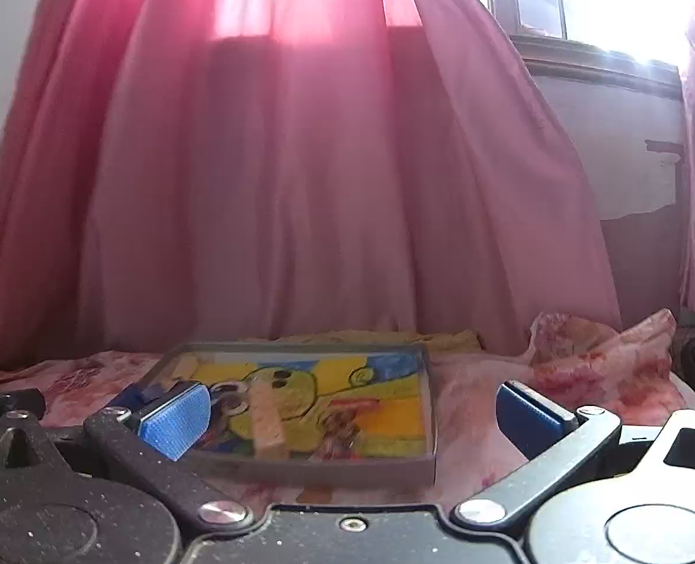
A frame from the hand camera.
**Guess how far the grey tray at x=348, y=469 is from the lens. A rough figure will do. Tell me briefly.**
I'd estimate 36 centimetres.

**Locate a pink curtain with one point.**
x=288, y=166

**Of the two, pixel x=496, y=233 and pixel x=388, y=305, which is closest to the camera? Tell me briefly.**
It looks like pixel x=496, y=233 is nearer.

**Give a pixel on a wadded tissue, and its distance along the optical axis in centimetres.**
I don't see a wadded tissue.

